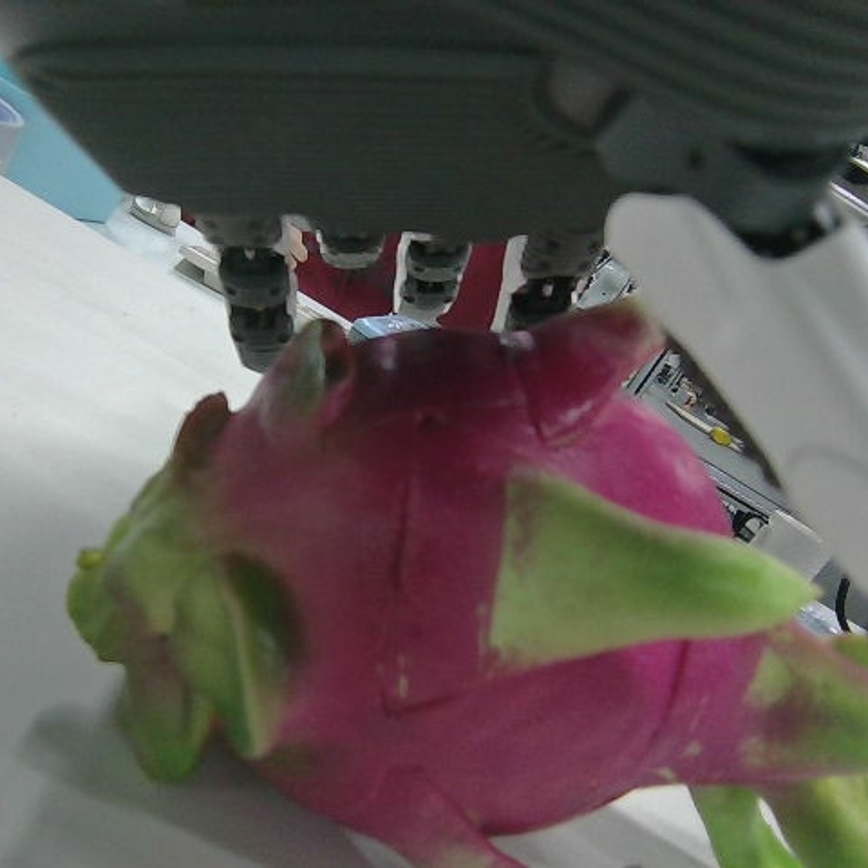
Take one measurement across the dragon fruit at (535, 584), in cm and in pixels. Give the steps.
Real span ~ 12.5 cm
Edge pixels: (71, 584), (809, 584)
Apparent span = 809 - 71 = 738 px
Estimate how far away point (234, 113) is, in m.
0.083
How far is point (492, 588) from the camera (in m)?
0.121
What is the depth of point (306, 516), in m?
0.130
